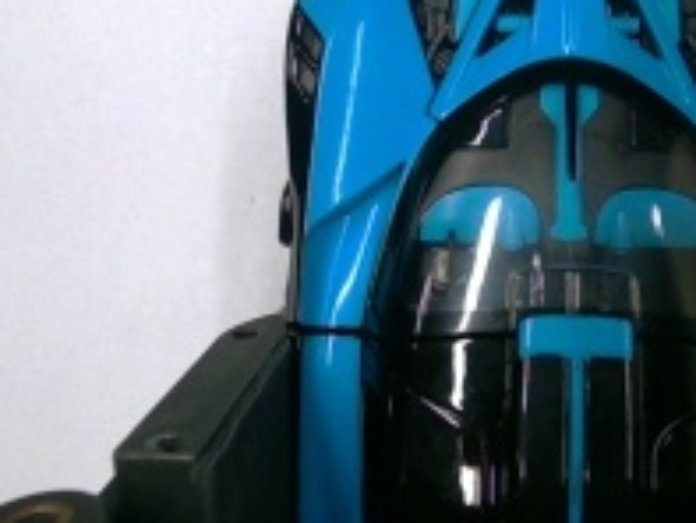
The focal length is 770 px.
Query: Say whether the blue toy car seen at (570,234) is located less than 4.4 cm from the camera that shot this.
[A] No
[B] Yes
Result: [A] No
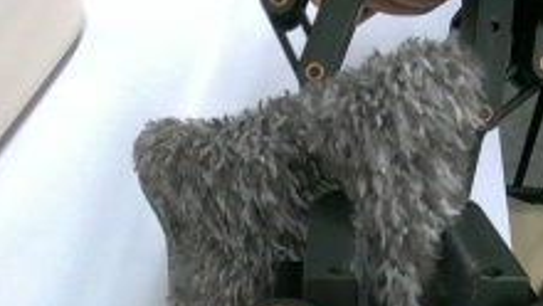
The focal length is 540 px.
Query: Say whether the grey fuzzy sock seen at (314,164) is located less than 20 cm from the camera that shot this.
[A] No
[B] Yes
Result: [B] Yes
